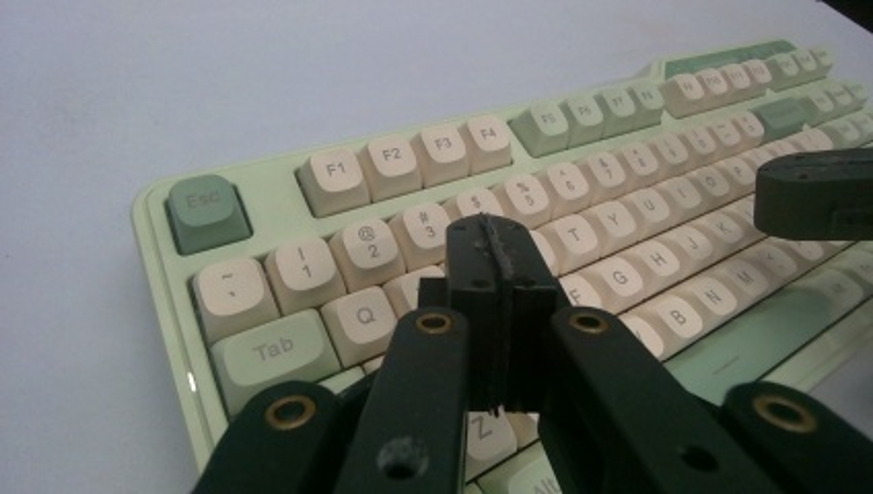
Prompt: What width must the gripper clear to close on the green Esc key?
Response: Roughly 1.8 cm.

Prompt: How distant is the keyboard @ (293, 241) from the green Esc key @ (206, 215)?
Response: Roughly 2.4 cm.

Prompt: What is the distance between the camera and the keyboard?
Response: Roughly 12.1 cm.

